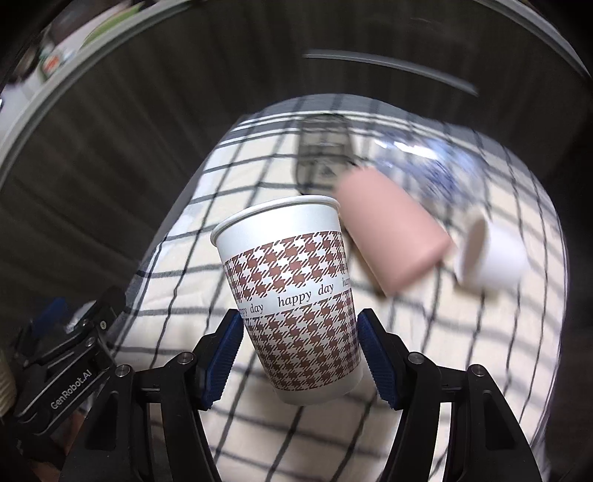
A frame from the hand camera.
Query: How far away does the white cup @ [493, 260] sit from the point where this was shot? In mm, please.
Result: 138 millimeters.
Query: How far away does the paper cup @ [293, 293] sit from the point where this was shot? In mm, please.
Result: 90 millimeters.
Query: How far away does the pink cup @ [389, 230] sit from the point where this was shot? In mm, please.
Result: 159 millimeters.
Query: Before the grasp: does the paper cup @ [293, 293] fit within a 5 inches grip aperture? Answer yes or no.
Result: Yes.
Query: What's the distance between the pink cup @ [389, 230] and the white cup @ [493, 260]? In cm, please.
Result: 9.8 centimeters.
